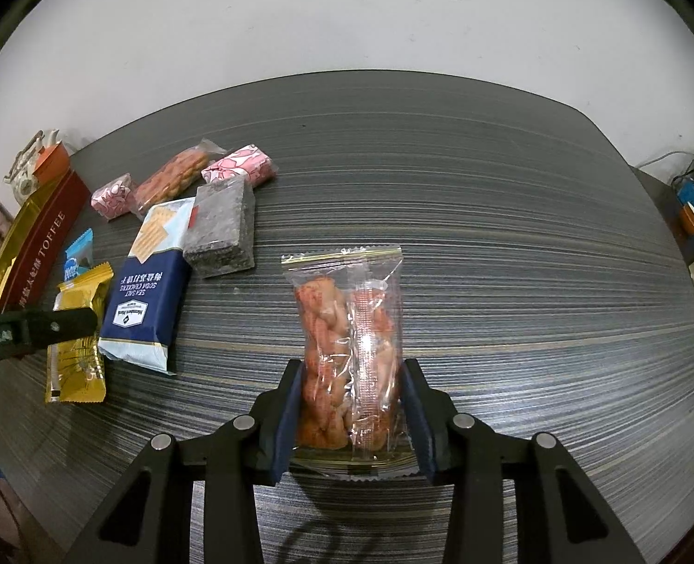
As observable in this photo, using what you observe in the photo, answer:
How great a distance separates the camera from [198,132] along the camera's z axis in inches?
10.52

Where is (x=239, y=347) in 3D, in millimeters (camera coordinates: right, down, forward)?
(-54, 33, 136)

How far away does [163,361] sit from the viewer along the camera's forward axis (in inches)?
4.76

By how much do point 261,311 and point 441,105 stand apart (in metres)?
0.28

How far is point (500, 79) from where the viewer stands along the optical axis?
0.30 meters

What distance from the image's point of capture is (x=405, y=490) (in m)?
0.10

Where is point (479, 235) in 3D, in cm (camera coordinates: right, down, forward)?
(8.1, -2.9, 16.2)

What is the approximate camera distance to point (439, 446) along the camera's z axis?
0.07 m

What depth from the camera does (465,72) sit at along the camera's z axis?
0.31m

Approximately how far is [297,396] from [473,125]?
0.28 meters

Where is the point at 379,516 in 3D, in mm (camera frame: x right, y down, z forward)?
(14, 99, 91)

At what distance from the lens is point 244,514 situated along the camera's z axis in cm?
4.2

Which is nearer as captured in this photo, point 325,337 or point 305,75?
point 325,337

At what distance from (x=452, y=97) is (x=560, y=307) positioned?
26.7 cm

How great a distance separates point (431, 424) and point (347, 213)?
0.14 meters

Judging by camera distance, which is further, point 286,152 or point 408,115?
point 408,115

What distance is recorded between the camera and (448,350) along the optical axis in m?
0.13

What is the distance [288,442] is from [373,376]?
1.65 inches

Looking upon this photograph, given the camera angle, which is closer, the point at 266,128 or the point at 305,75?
the point at 266,128

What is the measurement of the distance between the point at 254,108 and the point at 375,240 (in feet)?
0.81

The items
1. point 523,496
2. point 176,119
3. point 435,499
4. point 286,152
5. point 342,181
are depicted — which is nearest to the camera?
point 523,496

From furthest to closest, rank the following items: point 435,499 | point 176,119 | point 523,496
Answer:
point 176,119 → point 435,499 → point 523,496

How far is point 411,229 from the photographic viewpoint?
166mm
